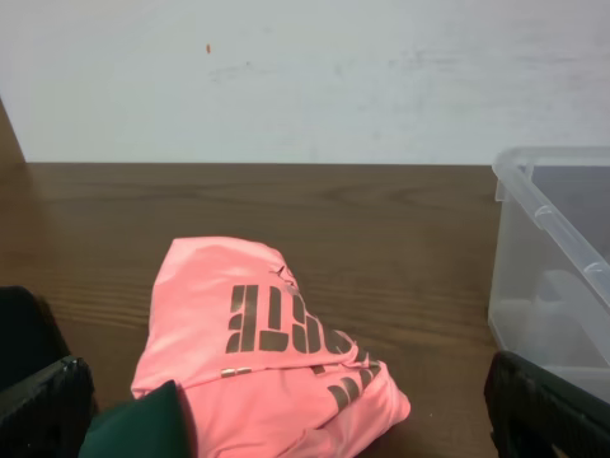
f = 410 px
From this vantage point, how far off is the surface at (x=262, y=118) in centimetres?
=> From the lens, the surface at (x=262, y=118) is about 59.1 cm away.
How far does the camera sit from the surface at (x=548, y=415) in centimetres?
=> Judging by eye, the surface at (x=548, y=415) is 7.5 cm from the camera.
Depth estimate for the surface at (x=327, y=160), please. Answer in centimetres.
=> The surface at (x=327, y=160) has a depth from the camera of 61.4 cm.
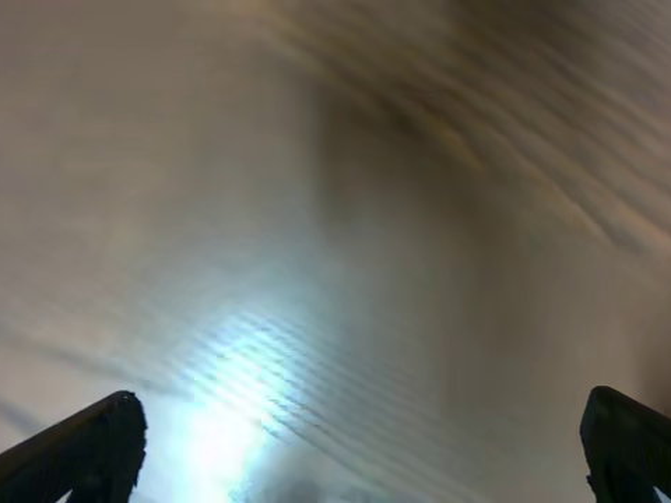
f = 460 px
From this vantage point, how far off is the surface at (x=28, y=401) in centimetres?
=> From the lens, the surface at (x=28, y=401) is about 25.0 cm away.
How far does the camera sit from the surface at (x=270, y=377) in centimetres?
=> Judging by eye, the surface at (x=270, y=377) is 24.8 cm from the camera.
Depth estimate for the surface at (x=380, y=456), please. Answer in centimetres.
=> The surface at (x=380, y=456) has a depth from the camera of 25.2 cm.
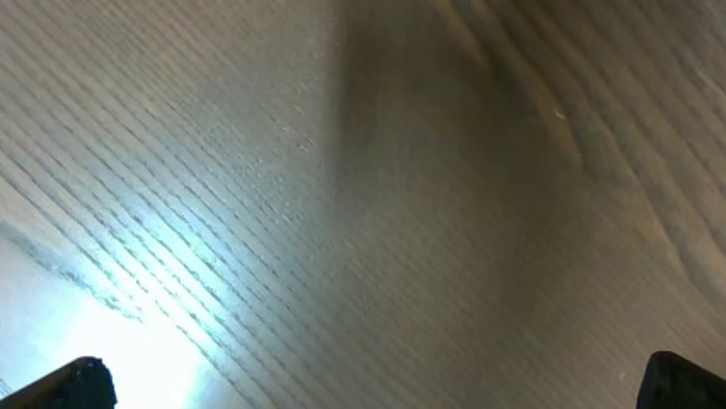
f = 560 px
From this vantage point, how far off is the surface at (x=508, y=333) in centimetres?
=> From the lens, the surface at (x=508, y=333) is about 25.8 cm away.
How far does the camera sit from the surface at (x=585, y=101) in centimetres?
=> Judging by eye, the surface at (x=585, y=101) is 24.6 cm from the camera.
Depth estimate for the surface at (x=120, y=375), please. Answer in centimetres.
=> The surface at (x=120, y=375) has a depth from the camera of 24.4 cm.
